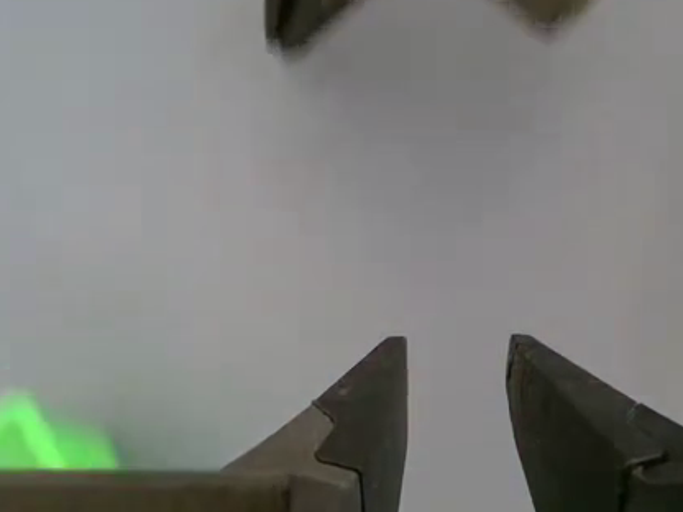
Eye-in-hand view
From the camera's view, to which side is the green block located at (x=4, y=437) displaced from the gripper, left or right?
Answer: left
If x were measured rightward from the left edge, which of the green block located at (x=4, y=437) and the image centre would have the higher x, the centre or the object?
Answer: the centre
